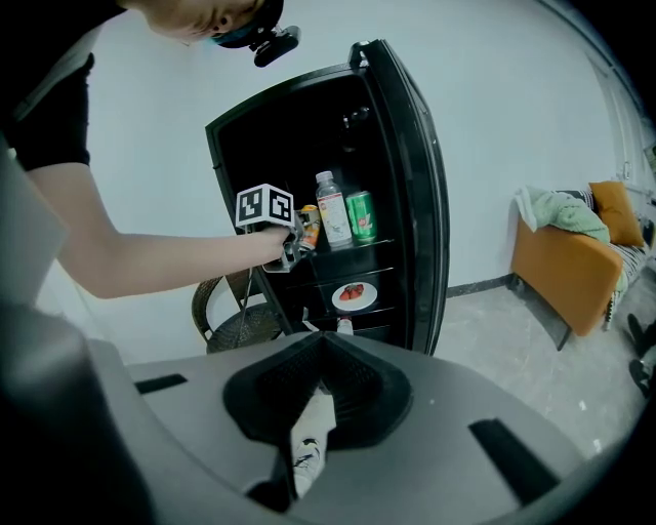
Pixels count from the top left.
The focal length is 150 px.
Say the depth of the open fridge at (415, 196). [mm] 220 mm
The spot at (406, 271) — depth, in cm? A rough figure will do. 31 cm
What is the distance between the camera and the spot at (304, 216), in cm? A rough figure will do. 35 cm
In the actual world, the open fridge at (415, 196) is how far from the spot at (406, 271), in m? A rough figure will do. 0.16 m
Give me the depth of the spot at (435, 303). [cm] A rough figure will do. 27 cm
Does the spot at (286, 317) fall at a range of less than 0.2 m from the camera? no
